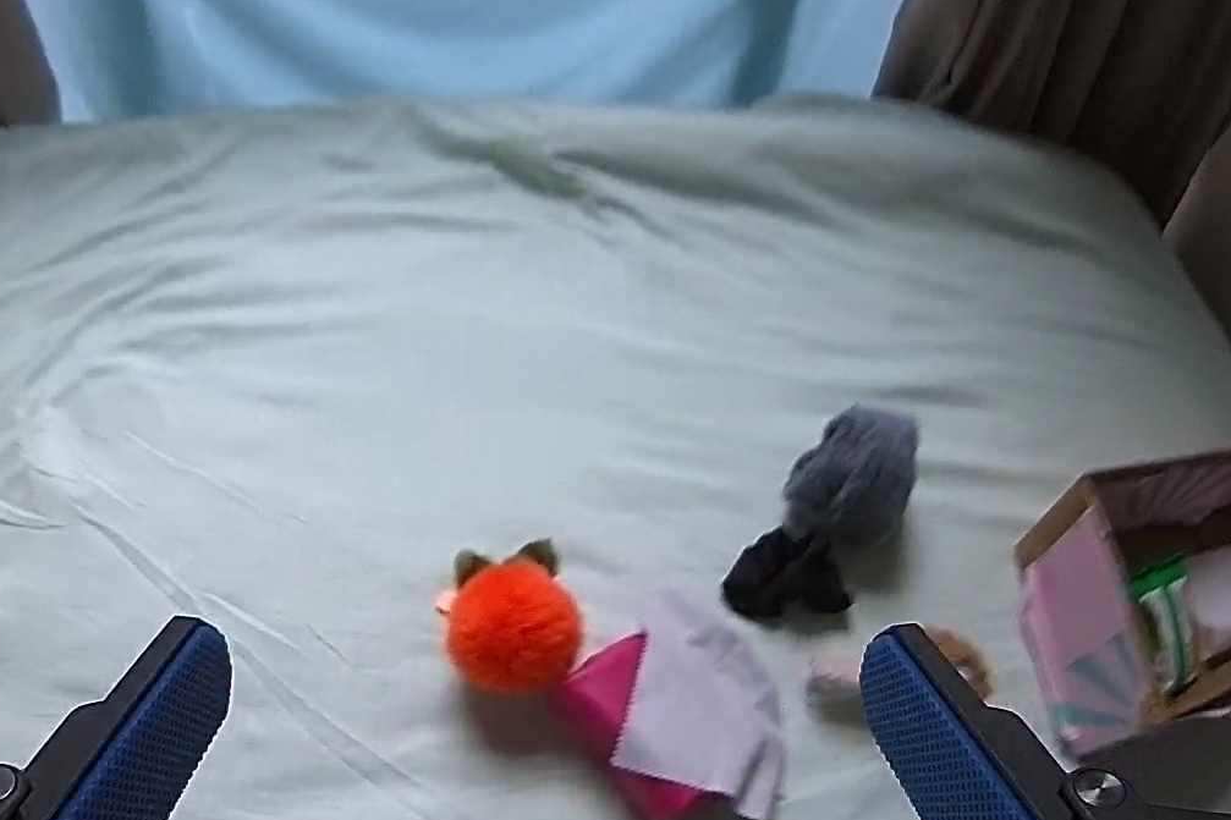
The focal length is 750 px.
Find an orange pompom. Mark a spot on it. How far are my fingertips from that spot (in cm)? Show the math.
Where the fingertips would meet: at (546, 612), depth ≈ 13.1 cm
Orange pompom: at (515, 626), depth ≈ 37.1 cm
Ahead = object depth - fingertip depth = 37.1 - 13.1 = 24.0 cm
Right of the fingertips ≈ -1.6 cm
Down from the fingertips ≈ 7.2 cm
Total distance = √(ahead² + right² + down²) = √(24.0² + (-1.6)² + 7.2²) = 25.1 cm
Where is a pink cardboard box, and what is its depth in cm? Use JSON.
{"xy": [1073, 618], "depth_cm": 39.3}
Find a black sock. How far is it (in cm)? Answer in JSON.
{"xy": [784, 579], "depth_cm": 44.1}
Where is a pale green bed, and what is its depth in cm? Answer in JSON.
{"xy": [182, 461], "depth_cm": 49.5}
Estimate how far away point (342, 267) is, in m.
0.614
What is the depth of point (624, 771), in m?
0.360
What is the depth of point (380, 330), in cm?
57.3
